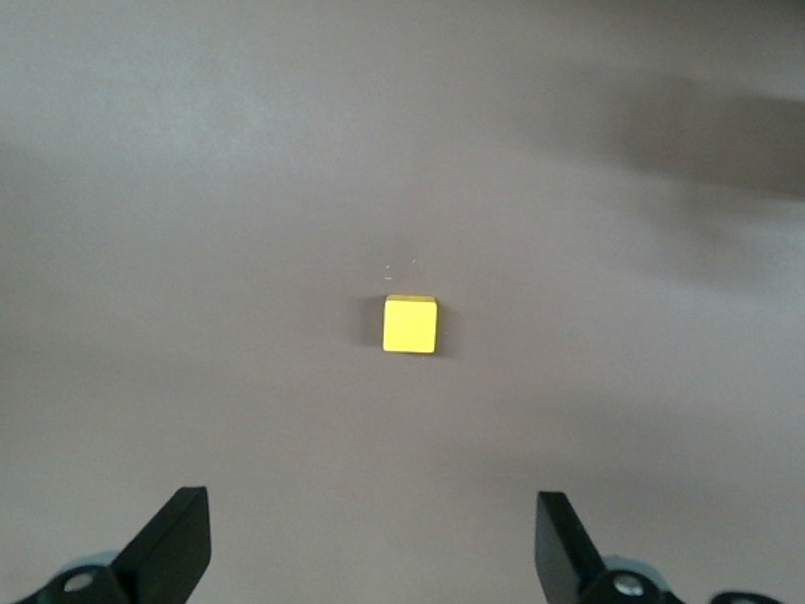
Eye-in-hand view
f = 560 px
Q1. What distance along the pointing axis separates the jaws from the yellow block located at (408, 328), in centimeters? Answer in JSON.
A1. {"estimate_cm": 37.3}

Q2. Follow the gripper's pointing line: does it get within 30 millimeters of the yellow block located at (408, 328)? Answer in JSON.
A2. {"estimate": true}

